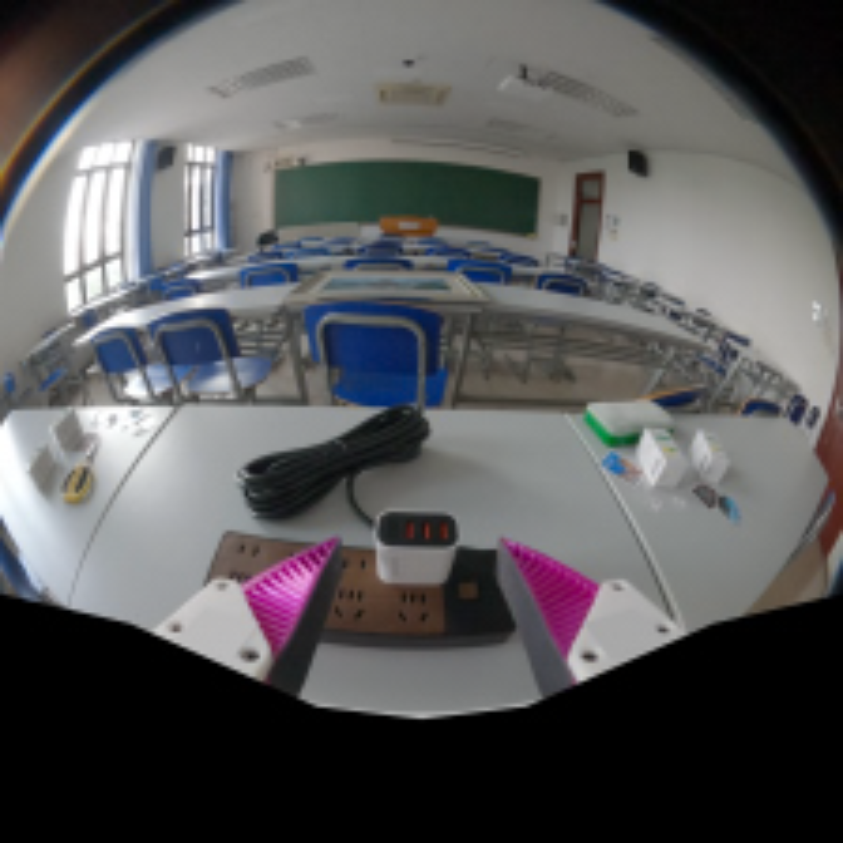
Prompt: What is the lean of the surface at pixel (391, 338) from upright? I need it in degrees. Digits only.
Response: 7

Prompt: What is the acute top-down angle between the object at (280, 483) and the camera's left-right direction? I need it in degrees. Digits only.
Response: 35

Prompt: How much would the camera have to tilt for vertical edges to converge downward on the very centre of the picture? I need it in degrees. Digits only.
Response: 55

